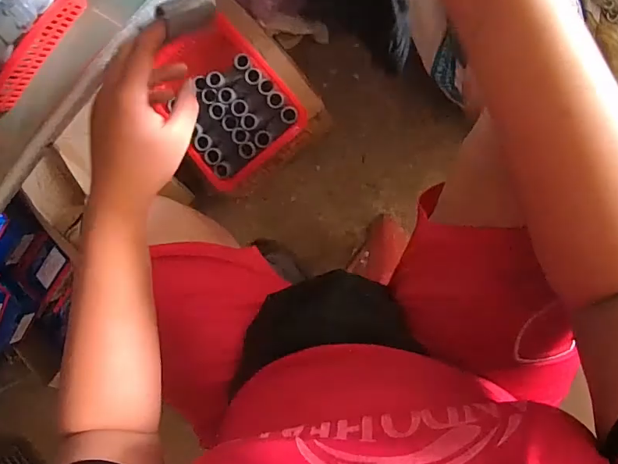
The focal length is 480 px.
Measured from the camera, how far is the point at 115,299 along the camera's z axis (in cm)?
37.3

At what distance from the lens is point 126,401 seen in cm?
37.2

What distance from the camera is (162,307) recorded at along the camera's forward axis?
0.495 meters

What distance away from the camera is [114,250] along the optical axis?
0.368 meters

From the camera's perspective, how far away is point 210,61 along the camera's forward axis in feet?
2.621

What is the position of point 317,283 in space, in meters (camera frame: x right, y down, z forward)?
(0.009, 0.054, 0.496)

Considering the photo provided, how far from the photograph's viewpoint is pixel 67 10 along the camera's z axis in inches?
16.20

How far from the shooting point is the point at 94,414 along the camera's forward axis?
0.359 m

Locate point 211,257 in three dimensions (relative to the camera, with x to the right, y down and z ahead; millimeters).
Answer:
(-108, 29, 532)

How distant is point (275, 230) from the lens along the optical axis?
1.125 m

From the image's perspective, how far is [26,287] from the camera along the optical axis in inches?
35.58
